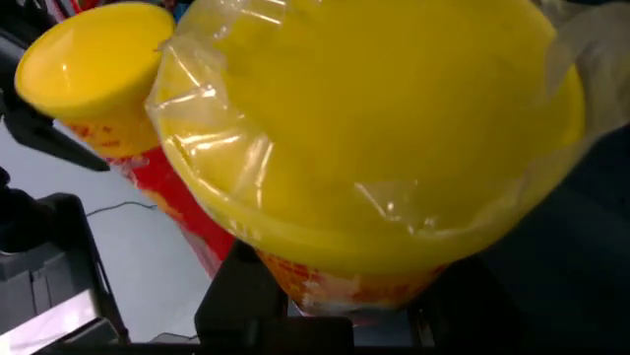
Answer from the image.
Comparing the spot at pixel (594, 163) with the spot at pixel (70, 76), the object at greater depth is the spot at pixel (594, 163).
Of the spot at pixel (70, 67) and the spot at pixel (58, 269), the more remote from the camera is the spot at pixel (58, 269).
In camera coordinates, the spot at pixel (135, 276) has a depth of 132.3cm.
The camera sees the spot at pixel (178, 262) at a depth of 131.8cm.
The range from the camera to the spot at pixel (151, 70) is 11.8cm.
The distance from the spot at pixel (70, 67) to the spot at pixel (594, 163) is 37.7cm.
